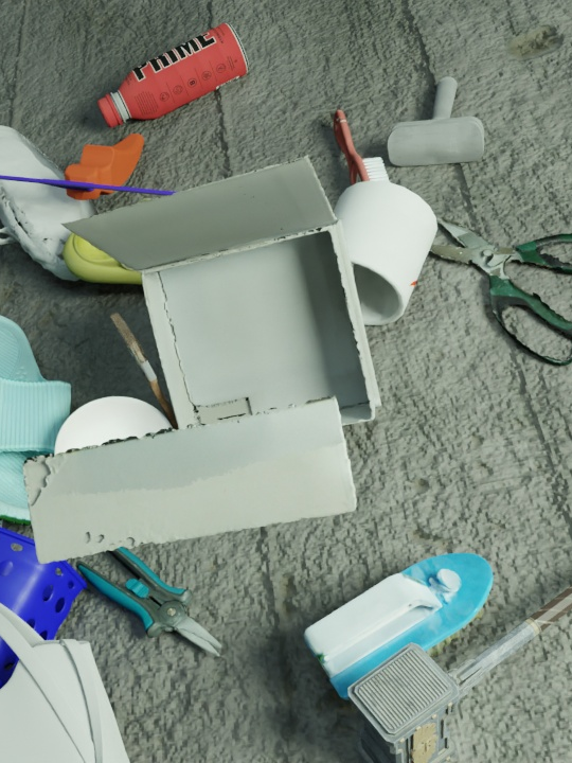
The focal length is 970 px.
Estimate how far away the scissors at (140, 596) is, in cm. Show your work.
Opposite edges: (109, 552), (221, 648)
Actual span across the view ≈ 11.6 cm
Apparent span = √((221 - 109)² + (648 - 552)²) = 148 px
Distance from the camera = focal length × actual span / apparent span = 970 × 11.6 / 148 = 76.0 cm
